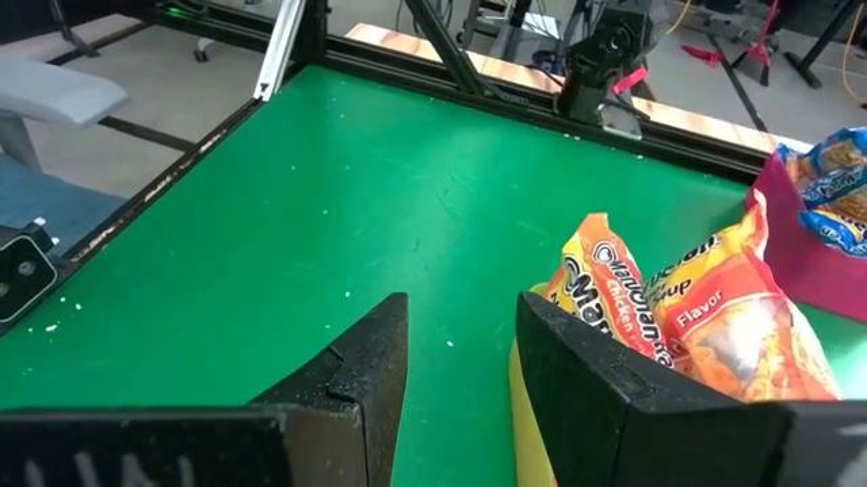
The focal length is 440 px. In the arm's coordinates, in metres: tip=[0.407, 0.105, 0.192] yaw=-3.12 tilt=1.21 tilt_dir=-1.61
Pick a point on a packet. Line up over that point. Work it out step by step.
Packet: pixel (738, 332)
Going straight down, the gripper lands: below the picture
Error right in the picture ≈ 0.123 m
Error up in the picture ≈ 0.039 m
Picture right, in the arm's axes = (cos(yaw), sin(yaw)) = (cos(-3.12), sin(-3.12)) = (-1.000, -0.022)
Picture up, in the arm's axes = (-sin(yaw), cos(yaw)) = (0.022, -1.000)
Move = error right · picture right + error up · picture up = 0.123 · (-1.000, -0.022) + 0.039 · (0.022, -1.000) = (-0.122, -0.042) m
Goal = tip + move = (0.407, 0.105) + (-0.122, -0.042) = (0.285, 0.063) m
Distance to move = √((-0.122)² + (-0.042)²) = 0.129 m
Lined up before moving (within 0.02 m)? 0.129 ≥ 0.02, so no
